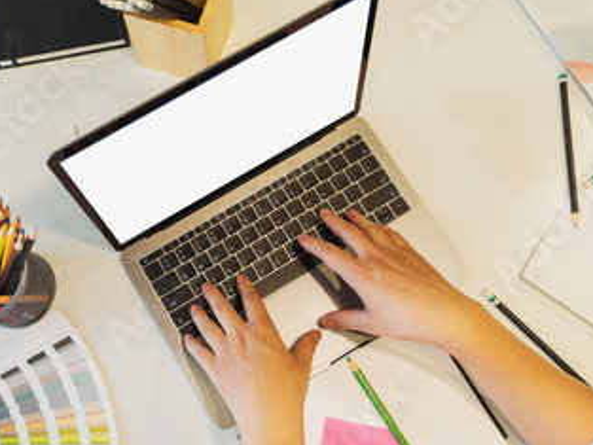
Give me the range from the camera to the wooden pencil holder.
about 0.684 m
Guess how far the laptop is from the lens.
about 0.713 m
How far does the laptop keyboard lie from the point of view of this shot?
about 0.703 m
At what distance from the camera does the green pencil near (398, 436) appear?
about 0.668 m
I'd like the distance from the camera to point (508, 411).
about 0.665 m
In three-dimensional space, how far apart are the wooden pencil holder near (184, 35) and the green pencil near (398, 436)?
about 0.425 m
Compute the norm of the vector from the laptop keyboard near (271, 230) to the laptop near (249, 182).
about 0.053 m
